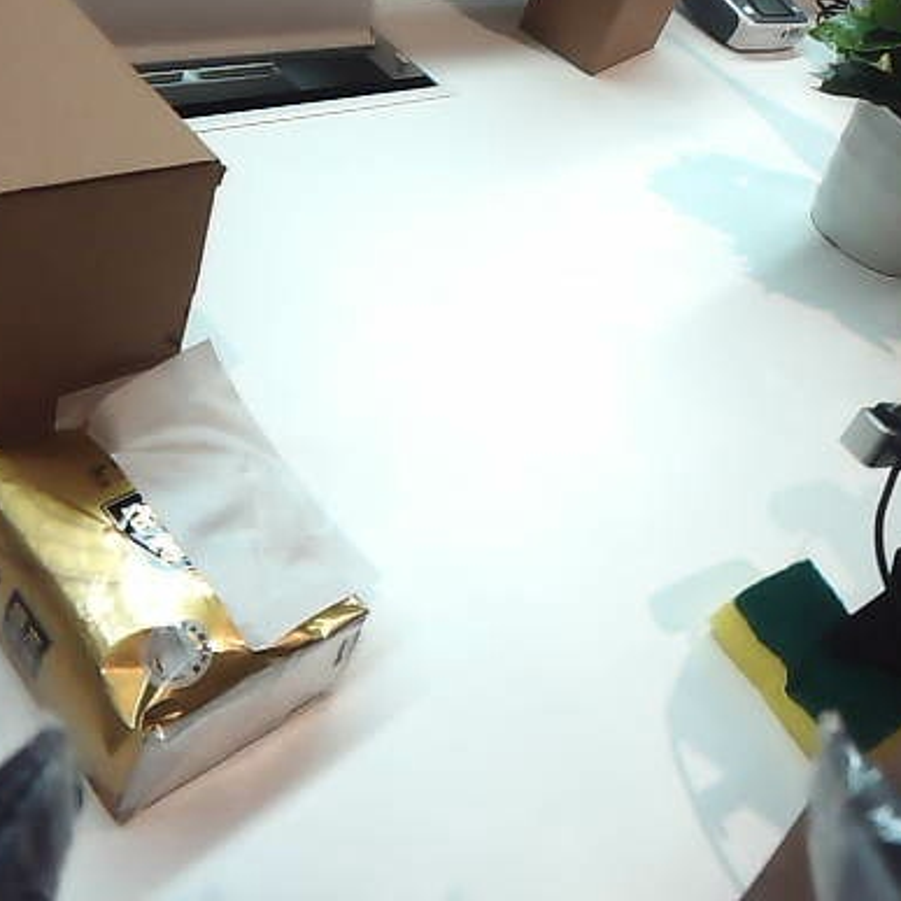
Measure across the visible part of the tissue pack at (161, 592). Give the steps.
Actual size ≈ 14.0 cm
Edges: (59, 434), (255, 737)
Apparent size = √((255 − 59)² + (737 − 434)²) = 361 px
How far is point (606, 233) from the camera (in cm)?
83.5
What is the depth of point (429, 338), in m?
0.65
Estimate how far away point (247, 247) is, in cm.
64.4
